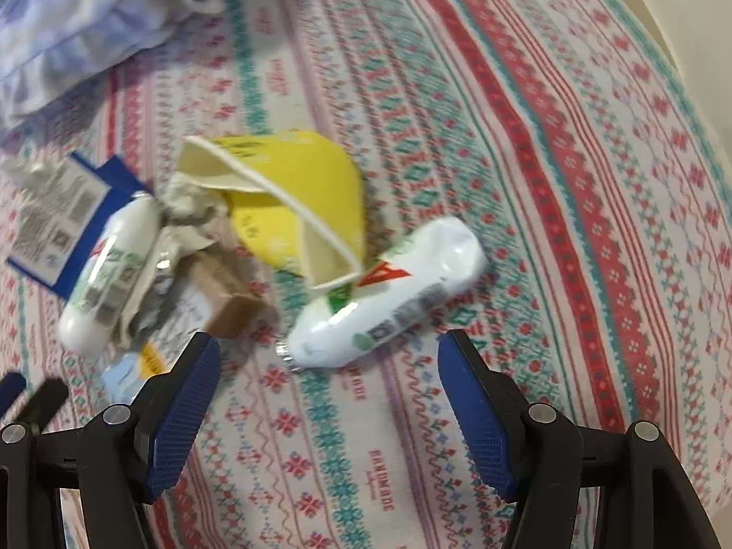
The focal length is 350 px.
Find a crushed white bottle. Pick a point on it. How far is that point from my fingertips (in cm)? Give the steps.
Where the fingertips would meet: at (326, 322), depth ≈ 12.9 cm
Crushed white bottle: at (440, 260), depth ≈ 16.4 cm
Forward = object depth - fingertip depth = 16.4 - 12.9 = 3.5 cm
Right of the fingertips ≈ 5.6 cm
Down from the fingertips ≈ -2.0 cm
Straight-line distance = sqrt(forward^2 + right^2 + down^2) = sqrt(3.5^2 + 5.6^2 + (-2.0)^2) = 6.9 cm
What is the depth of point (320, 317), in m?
0.173
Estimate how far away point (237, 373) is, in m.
0.206
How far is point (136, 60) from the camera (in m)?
0.301
